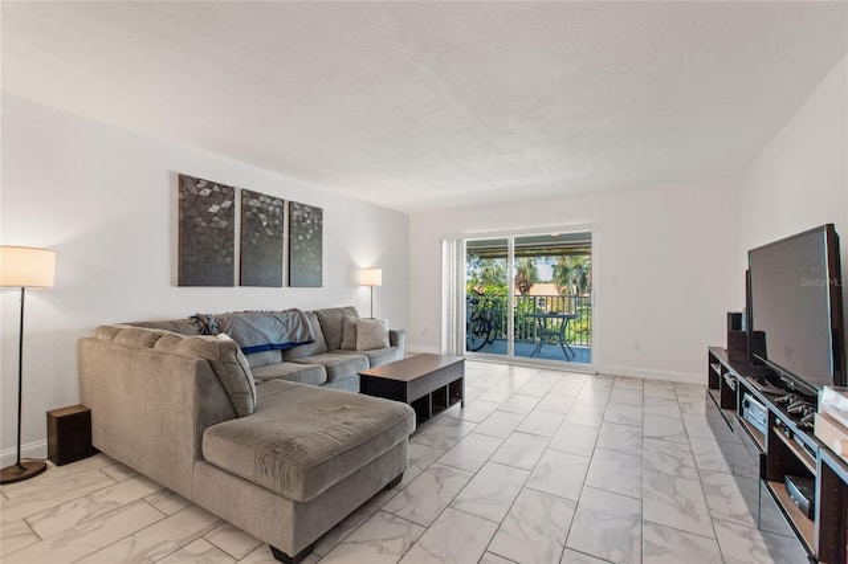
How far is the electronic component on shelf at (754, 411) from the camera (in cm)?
216.4
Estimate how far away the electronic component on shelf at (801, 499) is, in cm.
160.0
